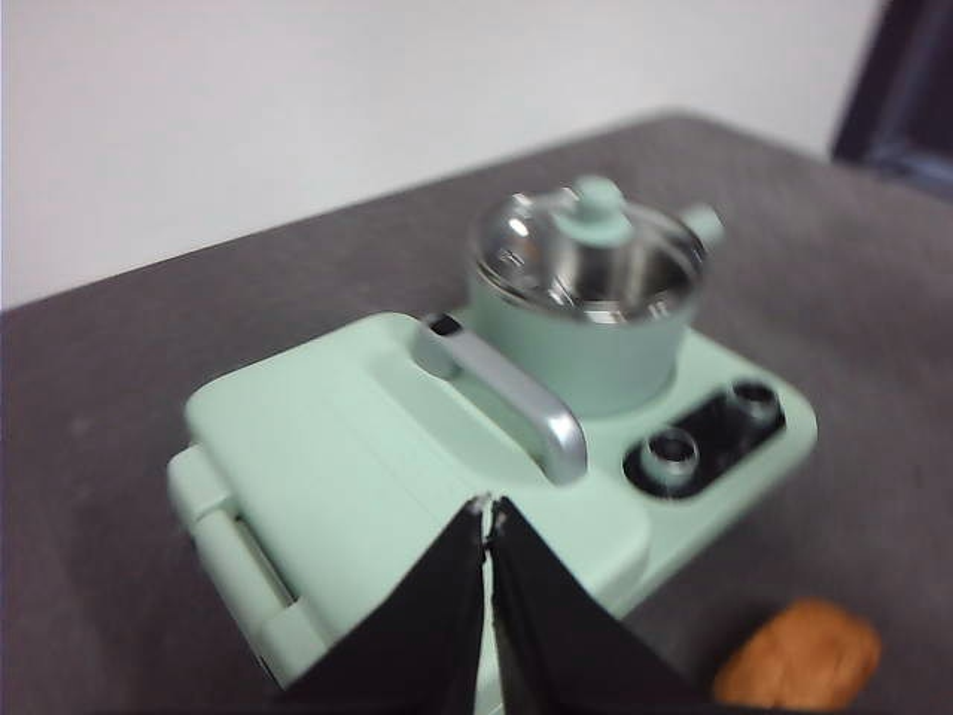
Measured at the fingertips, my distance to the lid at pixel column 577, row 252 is 33 centimeters.
